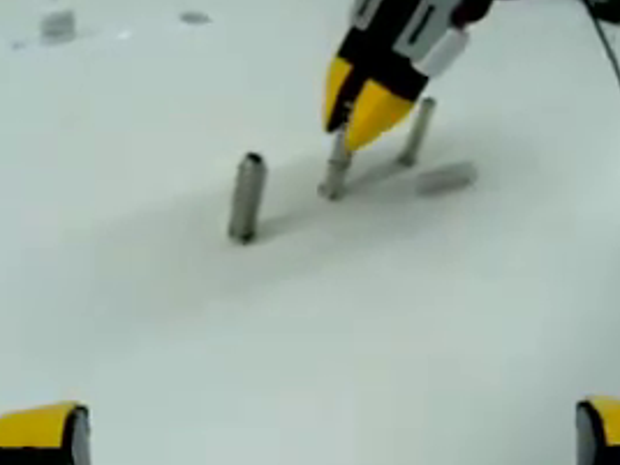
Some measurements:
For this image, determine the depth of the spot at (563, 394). about 0.243 m
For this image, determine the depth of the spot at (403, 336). about 0.258 m
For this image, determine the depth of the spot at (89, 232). about 0.265 m
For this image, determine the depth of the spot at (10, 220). about 0.255 m
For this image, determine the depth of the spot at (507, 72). about 0.607 m
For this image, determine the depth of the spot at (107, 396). about 0.199 m
